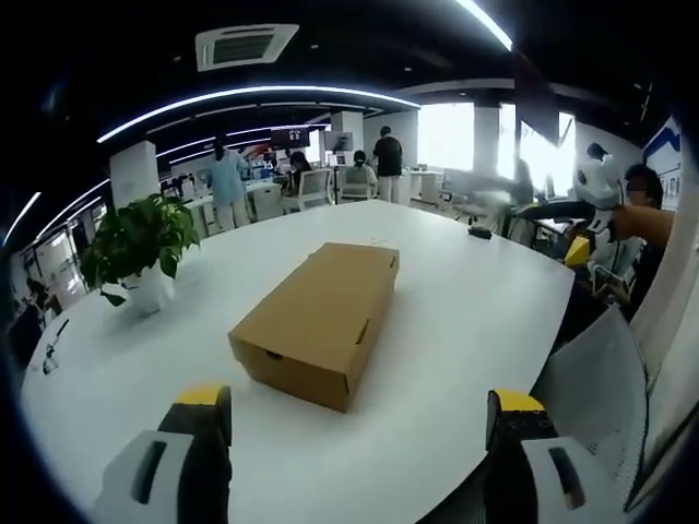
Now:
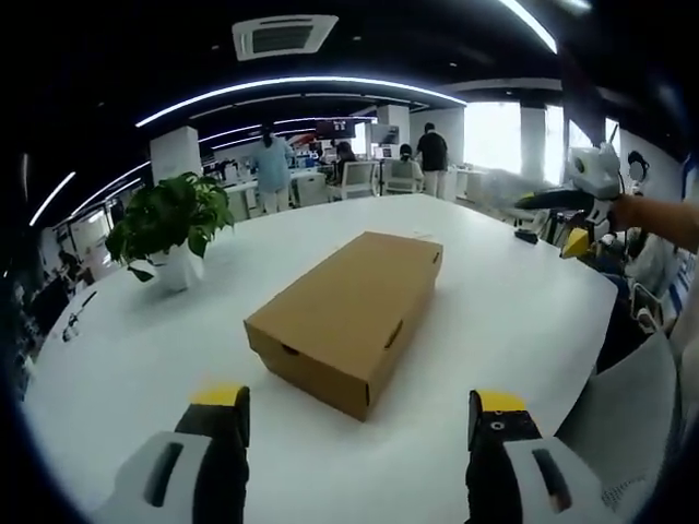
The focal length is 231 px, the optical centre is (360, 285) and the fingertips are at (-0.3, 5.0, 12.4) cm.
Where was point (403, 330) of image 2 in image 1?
[370, 327]
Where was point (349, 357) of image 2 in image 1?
[326, 355]
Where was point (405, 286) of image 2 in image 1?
[368, 290]
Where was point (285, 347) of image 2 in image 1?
[269, 353]
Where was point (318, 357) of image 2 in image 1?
[299, 358]
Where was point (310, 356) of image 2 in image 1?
[292, 358]
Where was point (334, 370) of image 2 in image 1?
[315, 367]
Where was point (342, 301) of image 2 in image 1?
[313, 309]
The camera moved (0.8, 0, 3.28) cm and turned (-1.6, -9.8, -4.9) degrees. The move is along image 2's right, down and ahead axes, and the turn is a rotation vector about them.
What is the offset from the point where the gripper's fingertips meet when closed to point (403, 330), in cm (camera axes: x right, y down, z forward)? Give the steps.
Same point in image 1: (370, 327)
Lens distortion: small
Without the rotation = (370, 327) rotated by (1.6, 9.8, 4.9) degrees = (407, 324)
Shift in y = 324 - 330 = -6 px, too small to triangulate
Depth by eye ≈ 24.3 cm
Right of the camera ≈ 4.7 cm
Down from the camera ≈ 4.9 cm
Offset = (right, down, depth) - fingertips = (4.7, 4.9, 24.3) - (-0.3, 5.0, 12.4) = (5.0, -0.1, 11.9) cm
Would closing now pinch that exact spot? no
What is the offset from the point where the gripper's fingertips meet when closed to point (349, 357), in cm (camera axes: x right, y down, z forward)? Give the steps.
Same point in image 1: (326, 355)
Lens distortion: too large to triangulate
Depth by eye ≈ 19.1 cm
Right of the camera ≈ -0.9 cm
Down from the camera ≈ 6.2 cm
Offset = (right, down, depth) - fingertips = (-0.9, 6.2, 19.1) - (-0.3, 5.0, 12.4) = (-0.6, 1.2, 6.7) cm
Would closing now pinch that exact spot? no
